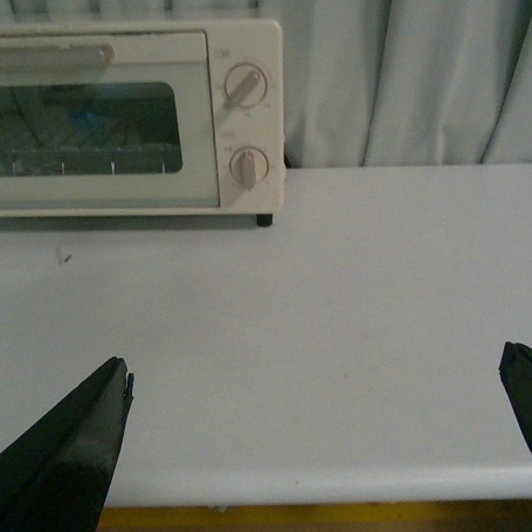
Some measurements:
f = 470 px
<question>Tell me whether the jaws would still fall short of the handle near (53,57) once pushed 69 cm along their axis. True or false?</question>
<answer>False.</answer>
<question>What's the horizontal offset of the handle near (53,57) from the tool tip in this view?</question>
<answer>Left 19.8 cm.</answer>
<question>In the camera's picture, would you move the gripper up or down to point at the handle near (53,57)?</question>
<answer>Up.</answer>
